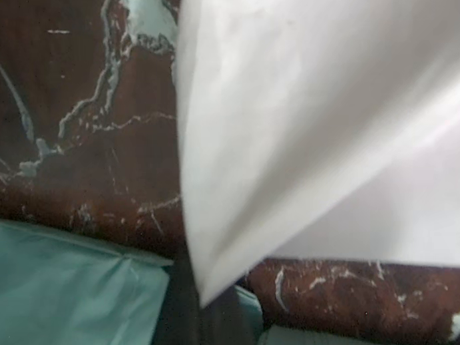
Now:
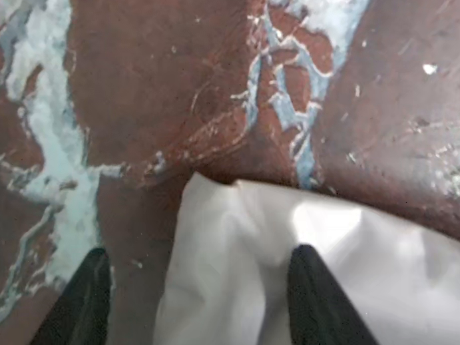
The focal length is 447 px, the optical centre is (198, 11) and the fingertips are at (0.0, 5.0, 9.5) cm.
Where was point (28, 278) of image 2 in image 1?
[119, 44]
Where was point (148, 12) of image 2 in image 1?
out of view
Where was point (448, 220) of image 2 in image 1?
out of view
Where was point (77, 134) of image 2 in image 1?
out of view
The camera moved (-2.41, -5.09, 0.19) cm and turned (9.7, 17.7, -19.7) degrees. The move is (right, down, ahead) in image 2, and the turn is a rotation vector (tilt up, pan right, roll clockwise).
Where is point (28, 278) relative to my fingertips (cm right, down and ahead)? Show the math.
In image 1: (119, 44)
Lens distortion: small
Without the rotation = (119, 44) rotated by (-9.7, -17.7, 19.7) degrees = (-60, 70)
Shift in y = 70 - 278 = -208 px
Pixels from centre = 70 - 11 = 59 px
Depth = (focal length * move down - pixels from centre * move ahead) / shift = (447 * (-5.09) - 59 * 0.19) / (-208) = (-2275.23 - 11.21) / (-208) = -2286.44 / (-208) = 11.0 cm
Right of the camera: about -4.2 cm
Down from the camera: about 6.2 cm
From the fingertips = (right, down, depth) - fingertips = (-4.2, 6.2, 11.0) - (0.0, 5.0, 9.5) = (-4.2, 1.2, 1.5) cm
Between the fingers? maybe
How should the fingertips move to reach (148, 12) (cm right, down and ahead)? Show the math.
In image 1: out of view, so can't triangulate
Depth: about 10.7 cm
Right of the camera = (x - centre x) * depth / focal length = (148 - 198) * 10.7 / 447 = -1.2 cm
Down from the camera = (y - centre y) * depth / focal length = (12 - 11) * 10.7 / 447 = 0.0 cm
From the fingertips = (right, down, depth) - fingertips = (-1.2, 0.0, 10.7) - (0.0, 5.0, 9.5) = (-1.2, -5.0, 1.2) cm
Between the fingers? no
